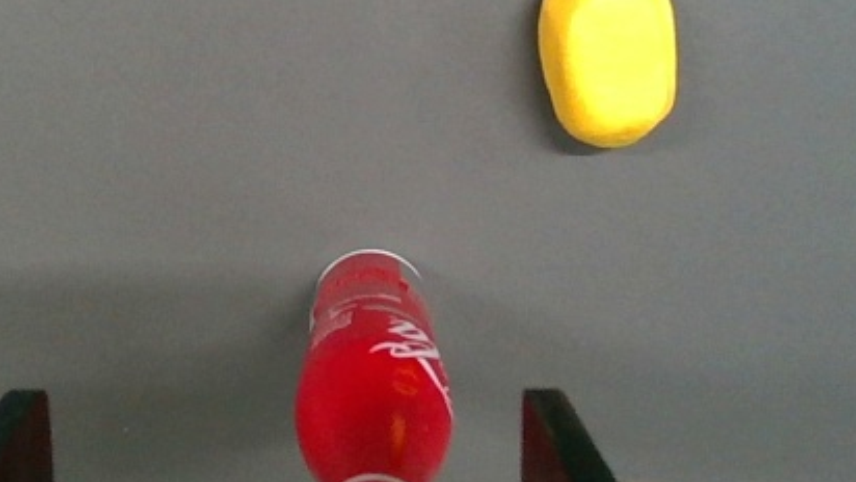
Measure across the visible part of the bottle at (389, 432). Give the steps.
True size ≈ 4.5 cm
Endpoints: (301, 446), (451, 424)
Apparent size = sqrt((451 - 301)^2 + (446 - 424)^2) = 152 px
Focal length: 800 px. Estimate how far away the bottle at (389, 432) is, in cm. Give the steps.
Distance from the camera = focal length * true size / apparent size = 800 * 4.5 / 152 = 23.7 cm
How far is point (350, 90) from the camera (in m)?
0.357
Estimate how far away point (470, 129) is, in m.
0.358
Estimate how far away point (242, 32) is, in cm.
35.5
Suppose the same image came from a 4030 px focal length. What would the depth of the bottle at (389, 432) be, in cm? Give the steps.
Distance from the camera = focal length * true size / apparent size = 4030 * 4.5 / 152 = 119.3 cm
